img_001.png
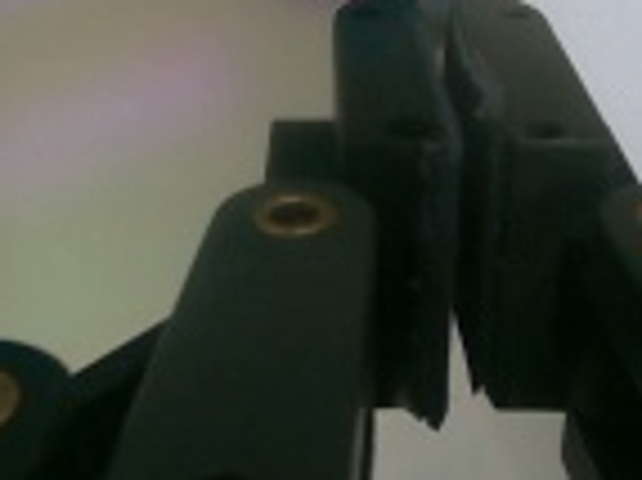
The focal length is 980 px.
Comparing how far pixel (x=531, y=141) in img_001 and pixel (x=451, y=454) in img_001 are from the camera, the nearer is pixel (x=531, y=141) in img_001.
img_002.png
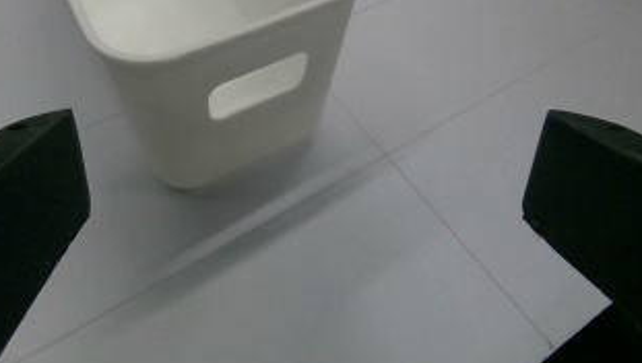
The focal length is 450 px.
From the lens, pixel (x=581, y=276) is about 20.9 cm away.
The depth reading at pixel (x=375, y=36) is 27.1 cm.
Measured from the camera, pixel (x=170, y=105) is 14.5 cm away.
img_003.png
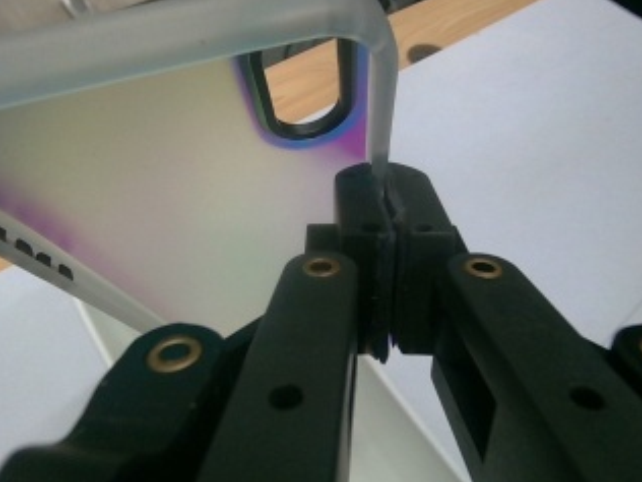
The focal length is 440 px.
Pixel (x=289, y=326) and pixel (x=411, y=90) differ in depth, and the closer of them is pixel (x=289, y=326).
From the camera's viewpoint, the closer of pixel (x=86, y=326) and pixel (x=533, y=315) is pixel (x=533, y=315).
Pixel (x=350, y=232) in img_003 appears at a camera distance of 8.9 cm.
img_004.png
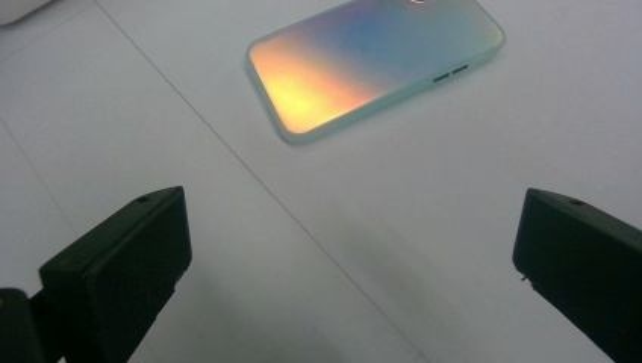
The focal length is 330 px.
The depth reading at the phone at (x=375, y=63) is 20.3 cm.
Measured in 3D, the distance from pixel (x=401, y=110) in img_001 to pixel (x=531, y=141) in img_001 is 1.4 cm.
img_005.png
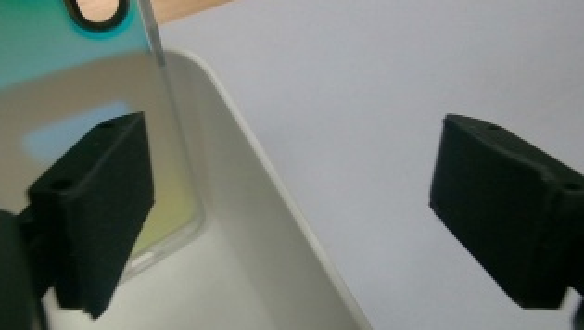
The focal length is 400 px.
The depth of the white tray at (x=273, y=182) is 12.9 cm.
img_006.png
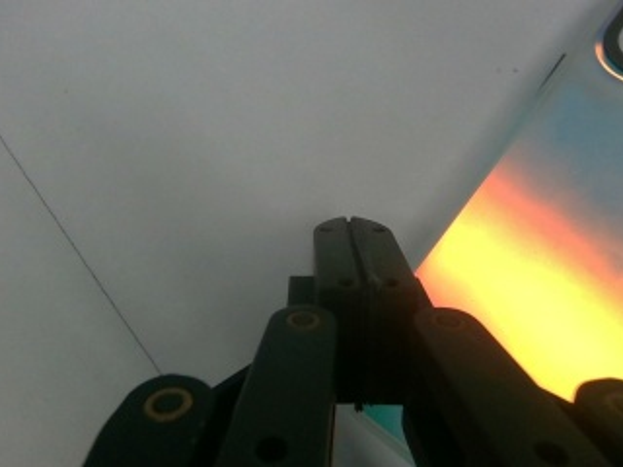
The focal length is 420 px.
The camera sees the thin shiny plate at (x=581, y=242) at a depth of 11.1 cm.
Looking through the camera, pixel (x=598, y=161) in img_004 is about 17.5 cm away.
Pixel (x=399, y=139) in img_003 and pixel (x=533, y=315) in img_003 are 34.2 cm apart.
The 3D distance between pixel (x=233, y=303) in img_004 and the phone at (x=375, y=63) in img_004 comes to 15.9 cm.
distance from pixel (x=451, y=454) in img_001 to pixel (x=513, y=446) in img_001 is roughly 1.1 cm
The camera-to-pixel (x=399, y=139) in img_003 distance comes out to 39.1 cm.
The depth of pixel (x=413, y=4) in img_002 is 28.8 cm.
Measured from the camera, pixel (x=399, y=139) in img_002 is 23.5 cm away.
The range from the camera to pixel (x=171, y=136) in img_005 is 17.3 cm.
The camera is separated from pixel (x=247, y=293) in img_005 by 19.6 cm.
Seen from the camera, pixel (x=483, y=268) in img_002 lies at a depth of 20.6 cm.
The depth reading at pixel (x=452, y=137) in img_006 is 11.8 cm.
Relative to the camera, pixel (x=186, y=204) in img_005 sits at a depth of 20.2 cm.
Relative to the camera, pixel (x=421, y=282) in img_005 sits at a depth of 22.2 cm.
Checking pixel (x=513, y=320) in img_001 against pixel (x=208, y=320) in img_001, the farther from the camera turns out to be pixel (x=513, y=320) in img_001.
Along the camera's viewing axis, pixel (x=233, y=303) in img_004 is 16.0 cm out.
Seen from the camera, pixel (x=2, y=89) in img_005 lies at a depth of 12.1 cm.
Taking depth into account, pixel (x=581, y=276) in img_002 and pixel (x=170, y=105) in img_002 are 18.8 cm apart.
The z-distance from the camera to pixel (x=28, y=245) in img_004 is 17.4 cm.
